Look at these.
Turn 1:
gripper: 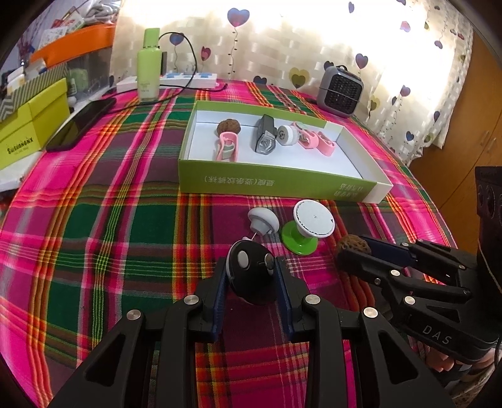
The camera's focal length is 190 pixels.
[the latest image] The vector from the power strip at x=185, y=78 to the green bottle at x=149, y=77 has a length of 0.114 m.
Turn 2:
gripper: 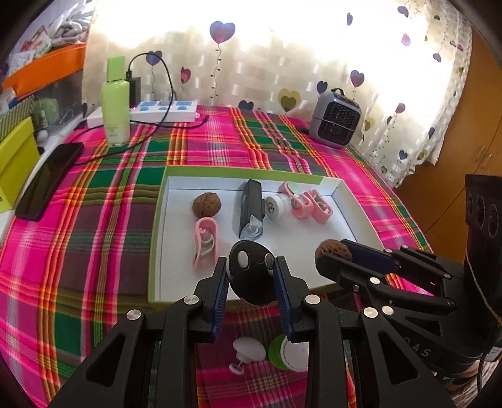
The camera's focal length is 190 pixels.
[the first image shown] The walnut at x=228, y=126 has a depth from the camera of 0.215 m.
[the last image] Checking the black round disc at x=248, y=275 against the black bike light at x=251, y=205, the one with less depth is the black round disc.
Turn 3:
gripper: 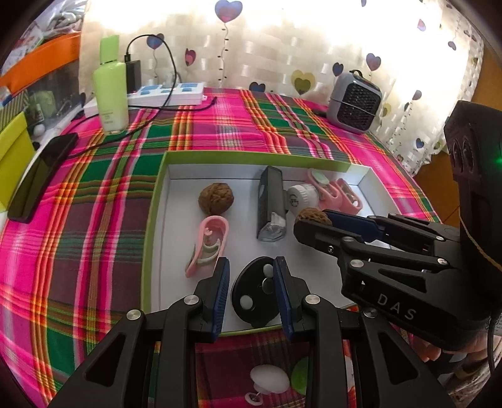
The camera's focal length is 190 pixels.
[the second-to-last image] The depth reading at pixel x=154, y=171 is 0.233 m.
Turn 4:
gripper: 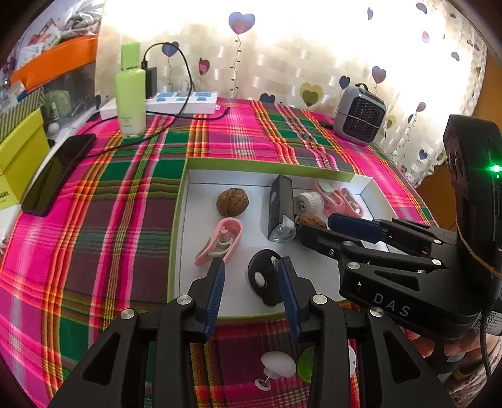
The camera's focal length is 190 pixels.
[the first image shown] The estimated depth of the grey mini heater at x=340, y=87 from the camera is 0.380 m.
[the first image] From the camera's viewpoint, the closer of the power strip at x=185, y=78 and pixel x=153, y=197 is pixel x=153, y=197.
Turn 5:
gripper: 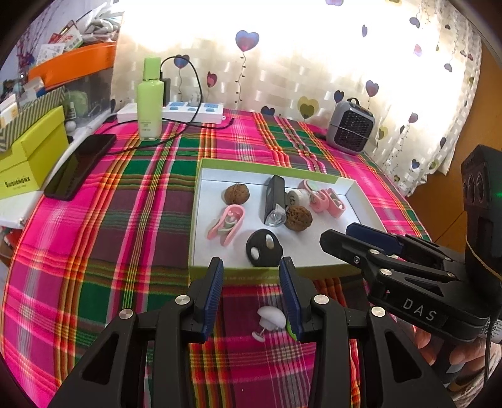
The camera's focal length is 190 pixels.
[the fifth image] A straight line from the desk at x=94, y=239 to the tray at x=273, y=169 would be 0.237 m long.
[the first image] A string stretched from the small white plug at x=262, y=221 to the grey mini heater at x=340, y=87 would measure 0.463 m.
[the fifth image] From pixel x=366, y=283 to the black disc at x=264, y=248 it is 0.142 m.
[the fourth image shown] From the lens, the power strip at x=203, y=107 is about 0.321 m away.
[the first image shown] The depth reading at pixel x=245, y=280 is 0.106 m.
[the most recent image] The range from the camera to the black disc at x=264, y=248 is 0.175 m.
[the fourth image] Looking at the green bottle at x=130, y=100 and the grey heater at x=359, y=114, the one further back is the grey heater.
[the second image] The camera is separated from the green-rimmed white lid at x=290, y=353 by 0.106 m.
